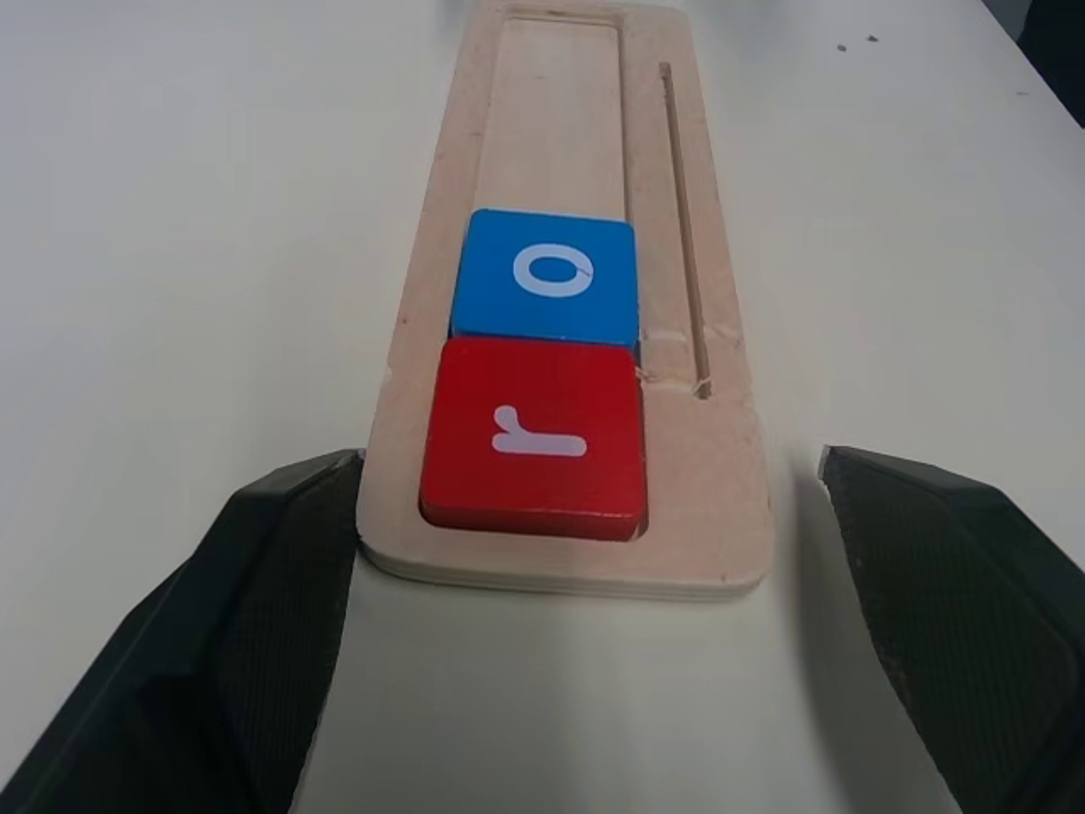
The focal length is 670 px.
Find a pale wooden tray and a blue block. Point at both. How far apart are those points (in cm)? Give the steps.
Pale wooden tray: pixel (573, 114), depth ≈ 15.9 cm
Blue block: pixel (539, 275), depth ≈ 11.6 cm
Gap across the image ≈ 4.9 cm
Depth gap = 15.9 − 11.6 = 4.3 cm
Distance = √(gap across the image² + depth gap²) = √(4.9² + 4.3²) = 6.5 cm
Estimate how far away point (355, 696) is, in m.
0.086
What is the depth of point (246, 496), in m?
0.076
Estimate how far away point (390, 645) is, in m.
0.090
